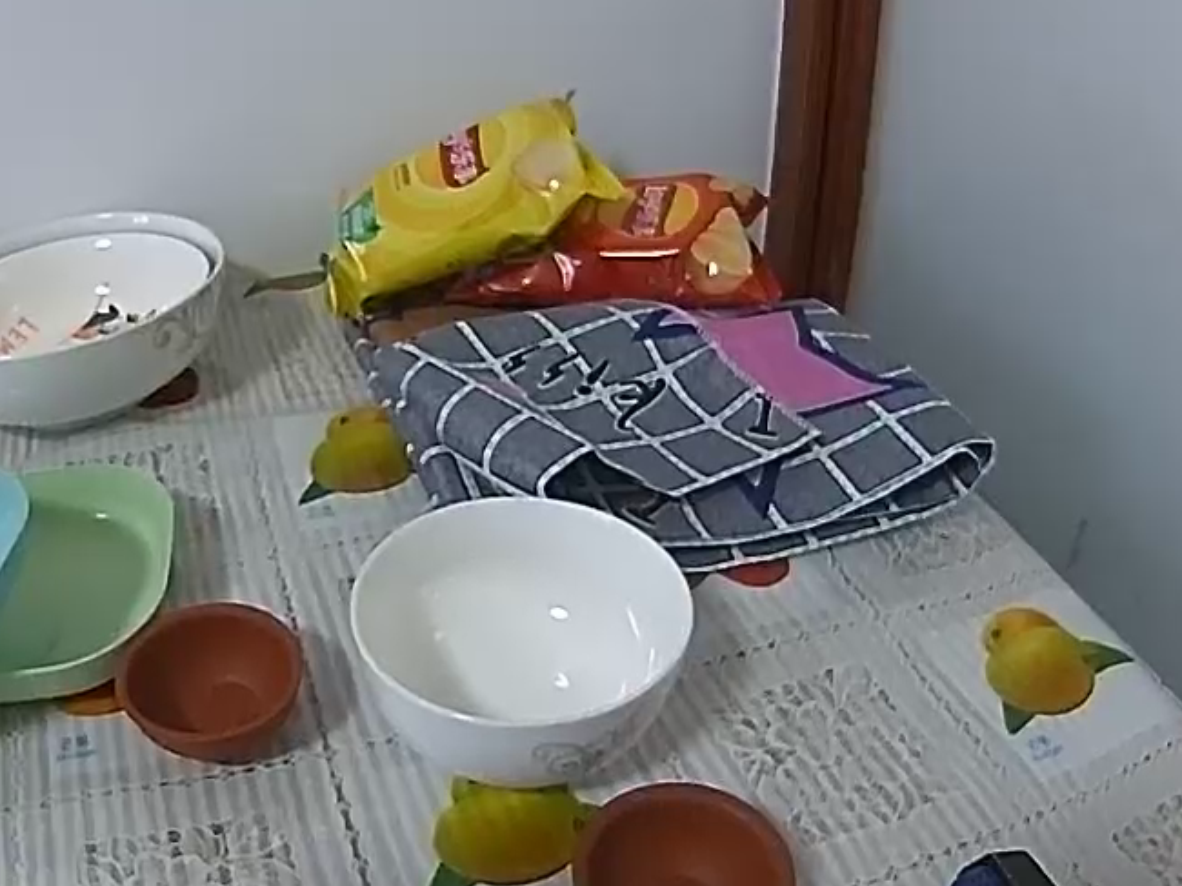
3D dist the small brown dish at pixel [684, 874] to the yellow snack bag at pixel [482, 193]: 41.7 cm
approx. length of the yellow snack bag: 16.3 cm
the yellow snack bag compared to the white bowl at pixel [522, 637], nearer: the white bowl
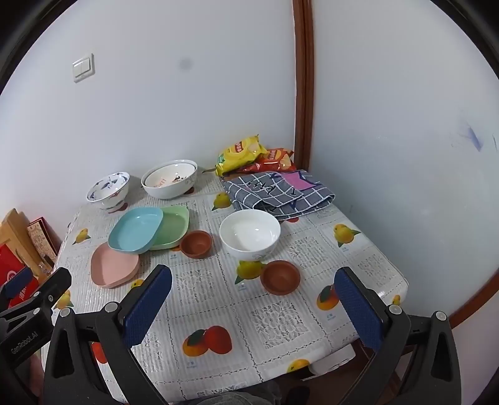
3D dist the yellow snack bag at pixel [241, 154] to the green plate at pixel [174, 225]: 31.3 cm
the white bowl at pixel [250, 234] compared to the brown bowl at pixel [279, 277], nearer: the brown bowl
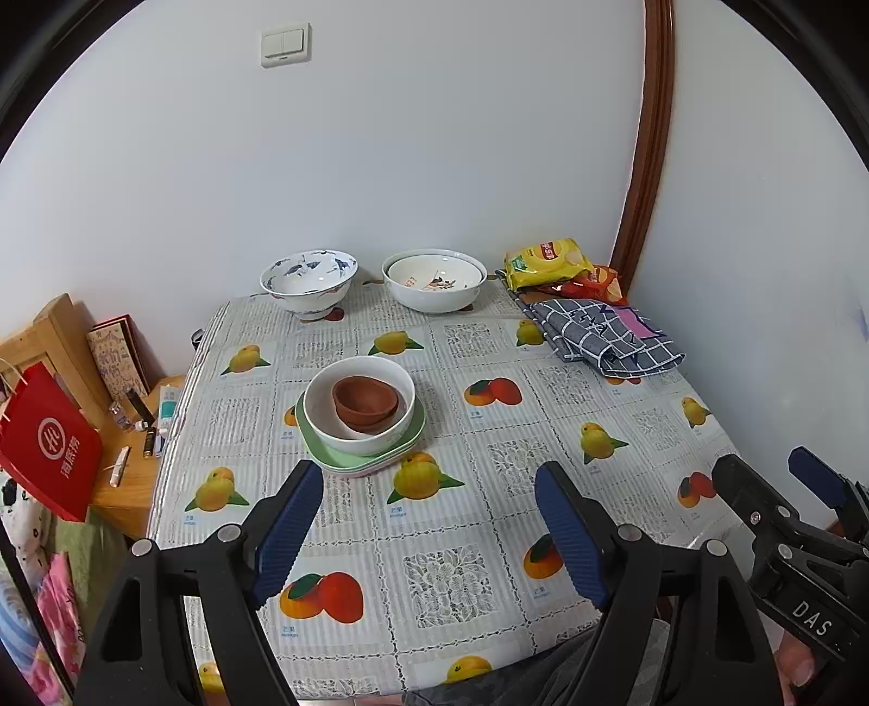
3D dist the brown bowl at pixel [363, 401] to the white bowl at pixel [321, 415]: 5.2 cm
the yellow snack bag compared to the green plate, nearer: the green plate
